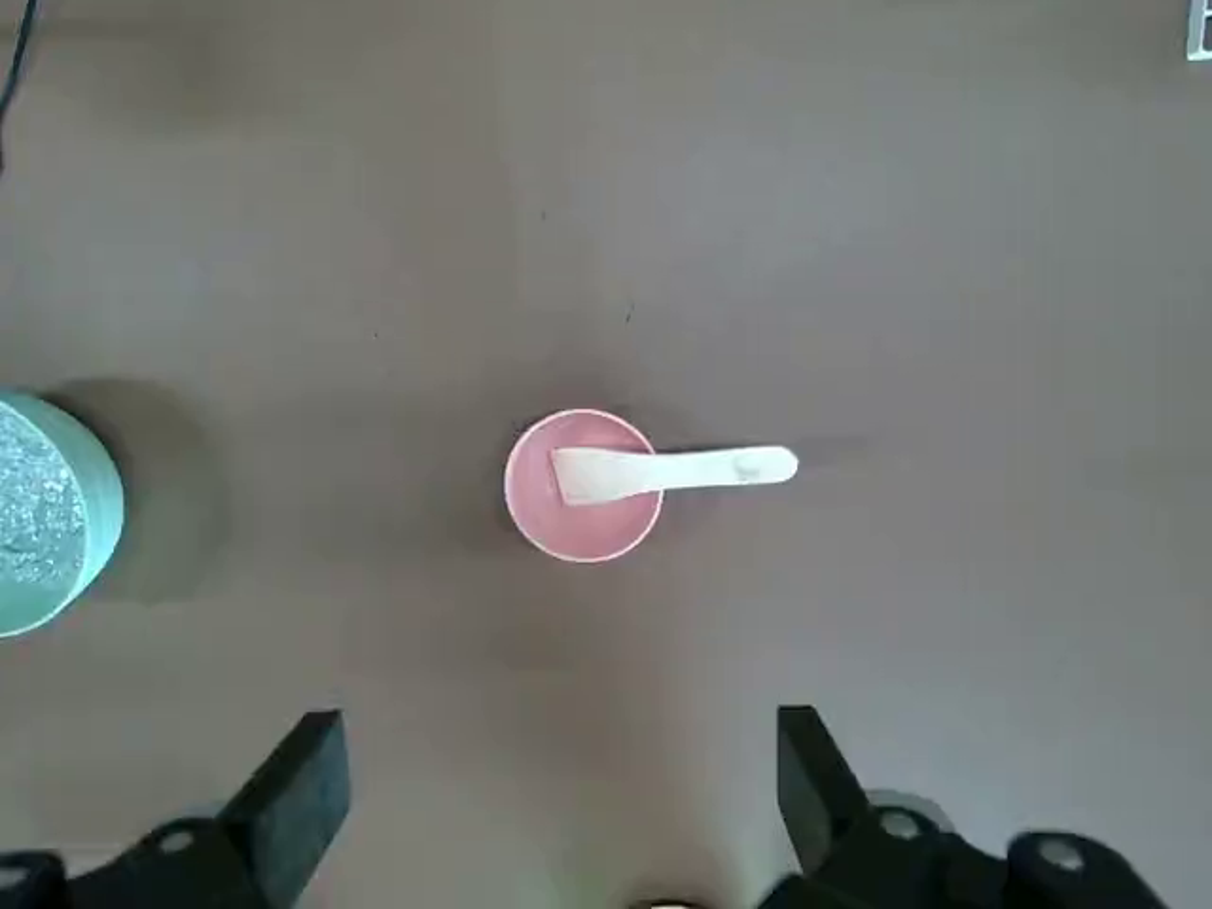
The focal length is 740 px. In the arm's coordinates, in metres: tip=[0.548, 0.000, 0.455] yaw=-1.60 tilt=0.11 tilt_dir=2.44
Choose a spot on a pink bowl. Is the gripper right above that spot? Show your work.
Pink bowl: pixel (584, 529)
Spot straight below the gripper: (637, 413)
Offset right in the image ≈ -0.042 m
Offset up in the image ≈ -0.089 m
Image right, in the arm's axes = (cos(yaw), sin(yaw)) = (cos(-1.60), sin(-1.60)) = (-0.029, -1.000)
Image up, in the arm's axes = (-sin(yaw), cos(yaw)) = (1.000, -0.029)
Move = offset right · image right + offset up · image up = -0.042 · (-0.029, -1.000) + (-0.089) · (1.000, -0.029) = (-0.088, 0.045) m
New position = tip + move = (0.548, 0.000) + (-0.088, 0.045) = (0.460, 0.045) m
Length of the move = √((-0.088)² + 0.045²) = 0.099 m
Lined up (within 0.02 m)? 0.099 ≥ 0.02, so no
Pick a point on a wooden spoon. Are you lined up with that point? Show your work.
Wooden spoon: pixel (678, 470)
Spot straight below the gripper: (637, 413)
Offset right in the image ≈ 0.032 m
Offset up in the image ≈ -0.032 m
Image right, in the arm's axes = (cos(yaw), sin(yaw)) = (cos(-1.60), sin(-1.60)) = (-0.029, -1.000)
Image up, in the arm's axes = (-sin(yaw), cos(yaw)) = (1.000, -0.029)
Move = offset right · image right + offset up · image up = 0.032 · (-0.029, -1.000) + (-0.032) · (1.000, -0.029) = (-0.033, -0.031) m
New position = tip + move = (0.548, 0.000) + (-0.033, -0.031) = (0.515, -0.031) m
Length of the move = √((-0.033)² + (-0.031)²) = 0.045 m
Lined up (within 0.02 m)? 0.045 ≥ 0.02, so no
